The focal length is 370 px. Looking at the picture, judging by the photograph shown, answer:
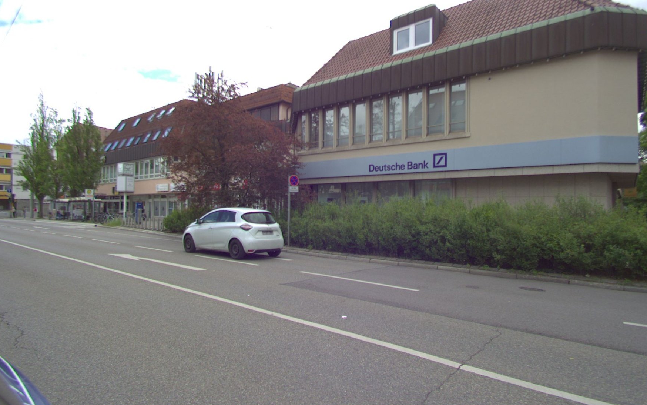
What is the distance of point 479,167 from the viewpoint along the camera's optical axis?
598 inches

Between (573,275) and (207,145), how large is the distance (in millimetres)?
16178

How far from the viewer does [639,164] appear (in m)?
12.9

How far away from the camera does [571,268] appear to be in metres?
8.61

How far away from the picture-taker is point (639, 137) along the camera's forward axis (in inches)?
506

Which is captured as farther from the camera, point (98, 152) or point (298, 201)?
point (98, 152)

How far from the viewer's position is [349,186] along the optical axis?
2096 centimetres

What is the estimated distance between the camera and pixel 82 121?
129ft

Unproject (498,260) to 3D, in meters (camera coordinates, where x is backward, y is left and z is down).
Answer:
(-9.32, -4.34, 1.39)

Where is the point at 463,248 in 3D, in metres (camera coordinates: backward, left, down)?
(-9.85, -3.69, 1.16)

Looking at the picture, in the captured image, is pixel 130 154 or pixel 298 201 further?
pixel 130 154

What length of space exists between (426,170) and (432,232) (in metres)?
6.62

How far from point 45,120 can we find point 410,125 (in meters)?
58.6

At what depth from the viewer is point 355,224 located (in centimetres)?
1242

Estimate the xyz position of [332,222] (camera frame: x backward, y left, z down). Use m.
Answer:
(-13.83, -0.32, 0.74)

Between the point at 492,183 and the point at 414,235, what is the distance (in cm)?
719

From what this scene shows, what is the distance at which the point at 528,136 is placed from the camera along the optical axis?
46.4ft

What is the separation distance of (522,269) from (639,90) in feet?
29.6

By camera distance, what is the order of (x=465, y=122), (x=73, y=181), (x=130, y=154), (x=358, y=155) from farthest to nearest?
(x=130, y=154), (x=73, y=181), (x=358, y=155), (x=465, y=122)

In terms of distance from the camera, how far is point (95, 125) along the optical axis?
40.6m

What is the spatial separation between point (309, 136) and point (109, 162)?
125 ft

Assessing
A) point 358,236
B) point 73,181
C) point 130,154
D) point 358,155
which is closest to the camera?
point 358,236

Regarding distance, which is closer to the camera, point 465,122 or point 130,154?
point 465,122
